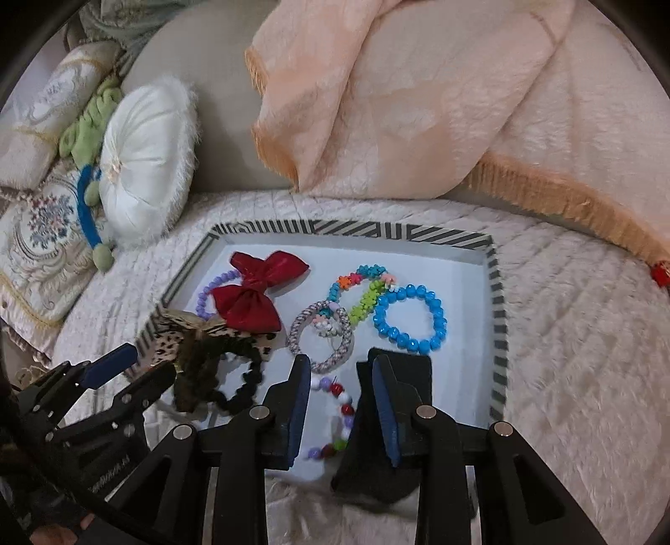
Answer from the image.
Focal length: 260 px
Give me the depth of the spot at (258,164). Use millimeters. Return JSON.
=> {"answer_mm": 422}
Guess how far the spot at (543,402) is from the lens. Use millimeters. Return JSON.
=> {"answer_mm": 139}
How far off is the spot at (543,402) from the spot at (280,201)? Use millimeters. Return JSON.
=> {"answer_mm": 419}
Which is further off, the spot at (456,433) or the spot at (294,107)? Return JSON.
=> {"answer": "spot at (294,107)"}
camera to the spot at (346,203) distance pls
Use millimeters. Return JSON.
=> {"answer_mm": 335}
